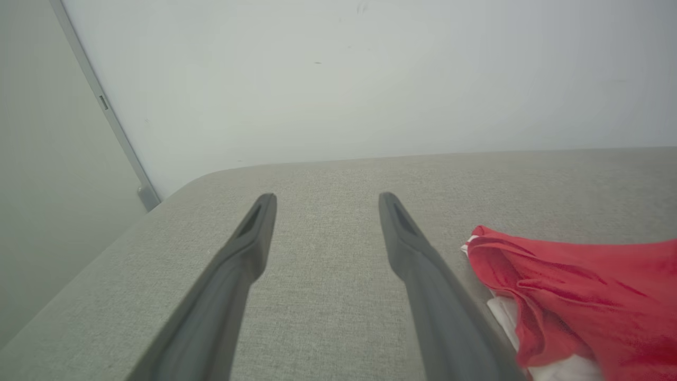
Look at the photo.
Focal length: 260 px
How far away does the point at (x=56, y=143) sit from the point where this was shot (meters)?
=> 0.581 m.
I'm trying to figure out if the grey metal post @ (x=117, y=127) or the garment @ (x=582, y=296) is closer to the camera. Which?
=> The garment.
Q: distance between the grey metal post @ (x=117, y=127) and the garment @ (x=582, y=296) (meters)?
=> 1.021 m.
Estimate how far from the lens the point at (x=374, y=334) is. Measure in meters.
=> 0.196 m.
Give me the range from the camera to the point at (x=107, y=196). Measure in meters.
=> 0.713 m.
